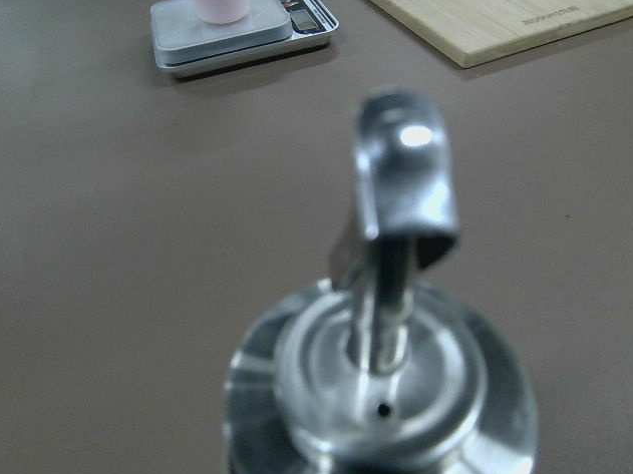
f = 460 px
Q: Which is at a greater distance from the camera, pixel 520,349 or the blurred spout at 401,188?
A: Looks like pixel 520,349.
Q: In terms of depth, which comes first from the camera: pixel 148,240 or pixel 412,164?
A: Pixel 412,164, it seems.
Q: Which of pixel 523,391 and pixel 477,283 is at the greater distance from the camera?
A: My answer is pixel 477,283.
Q: Say the depth of pixel 463,113.
A: That's 41.3 cm.
Q: Please compute the straight-line distance between pixel 412,164 and pixel 477,283.
A: That's roughly 21.7 cm.
